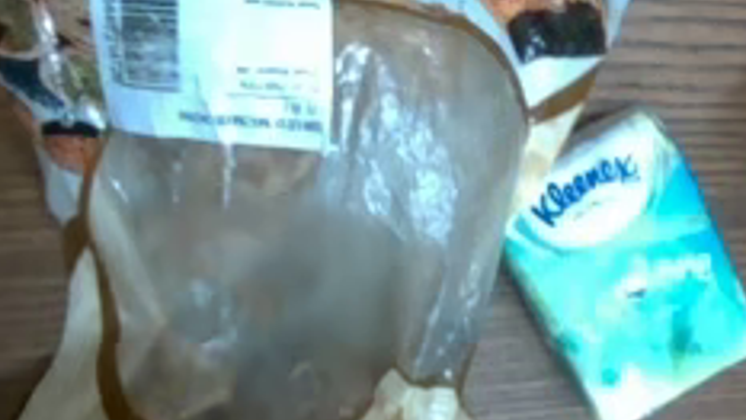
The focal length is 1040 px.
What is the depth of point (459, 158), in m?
0.245
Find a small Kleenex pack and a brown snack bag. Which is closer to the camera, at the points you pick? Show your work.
Small Kleenex pack: pixel (616, 258), depth ≈ 27.5 cm
Brown snack bag: pixel (296, 62), depth ≈ 22.0 cm
Compare the depths: 22.0 < 27.5
Answer: brown snack bag
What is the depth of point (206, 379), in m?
0.257
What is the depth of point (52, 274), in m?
0.270
